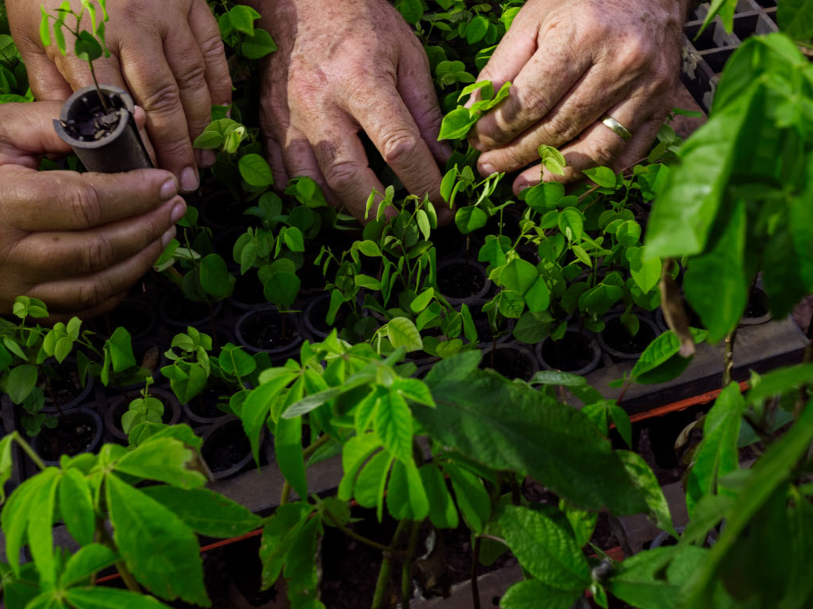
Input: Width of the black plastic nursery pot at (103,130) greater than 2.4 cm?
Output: yes
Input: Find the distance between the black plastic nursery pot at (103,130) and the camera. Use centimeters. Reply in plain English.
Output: 53.5 cm from the camera.
